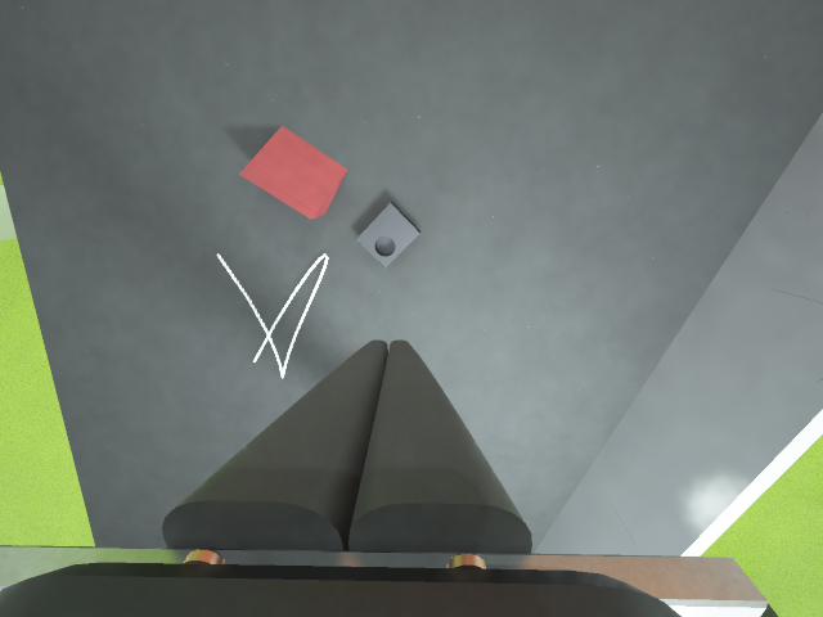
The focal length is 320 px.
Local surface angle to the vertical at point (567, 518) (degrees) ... 0
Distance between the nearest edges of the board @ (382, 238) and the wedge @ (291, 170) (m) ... 0.050
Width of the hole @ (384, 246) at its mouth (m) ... 0.026
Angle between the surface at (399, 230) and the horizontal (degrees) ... 0
